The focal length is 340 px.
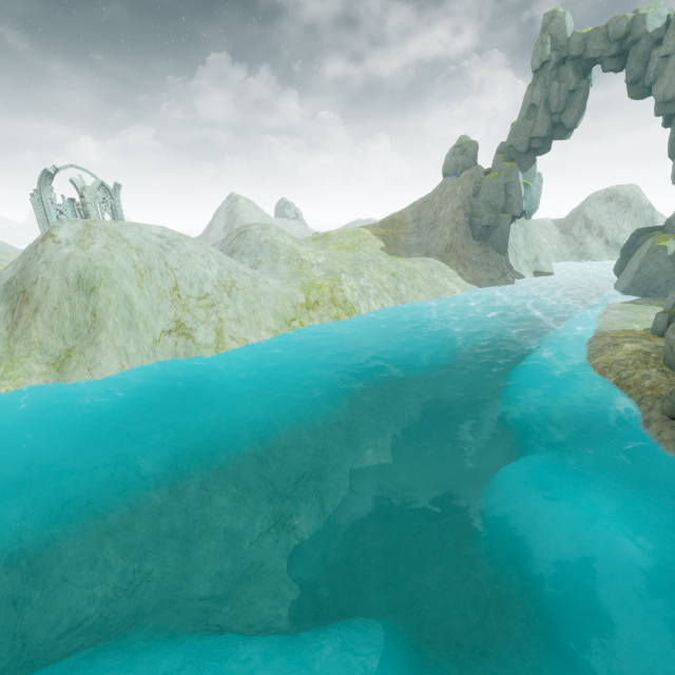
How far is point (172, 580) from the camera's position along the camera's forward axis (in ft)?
48.8

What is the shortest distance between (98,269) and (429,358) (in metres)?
25.0

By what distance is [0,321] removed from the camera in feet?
67.4

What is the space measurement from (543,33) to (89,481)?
62.2 metres

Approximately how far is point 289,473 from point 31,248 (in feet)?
71.3

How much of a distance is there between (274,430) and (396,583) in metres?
10.1

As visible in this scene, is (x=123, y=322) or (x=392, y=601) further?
(x=123, y=322)

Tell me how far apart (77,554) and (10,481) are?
189 inches

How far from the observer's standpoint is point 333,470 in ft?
64.4

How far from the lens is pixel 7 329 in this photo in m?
20.5

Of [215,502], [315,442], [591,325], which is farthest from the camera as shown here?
[591,325]

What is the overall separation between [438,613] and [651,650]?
19.5ft

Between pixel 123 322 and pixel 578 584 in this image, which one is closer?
pixel 578 584

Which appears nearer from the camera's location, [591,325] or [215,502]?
[215,502]

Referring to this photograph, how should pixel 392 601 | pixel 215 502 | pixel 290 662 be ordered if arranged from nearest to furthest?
pixel 290 662
pixel 392 601
pixel 215 502

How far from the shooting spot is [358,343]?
95.3 feet

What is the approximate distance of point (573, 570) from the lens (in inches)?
429

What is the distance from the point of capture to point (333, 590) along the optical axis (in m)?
15.5

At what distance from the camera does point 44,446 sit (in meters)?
16.8

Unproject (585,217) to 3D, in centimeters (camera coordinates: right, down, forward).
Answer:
(4765, -2297, 6475)

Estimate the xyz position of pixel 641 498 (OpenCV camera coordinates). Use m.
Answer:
(10.33, 5.46, 11.45)

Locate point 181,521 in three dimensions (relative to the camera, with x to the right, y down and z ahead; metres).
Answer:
(-7.57, 8.96, 16.42)

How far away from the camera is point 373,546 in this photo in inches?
653
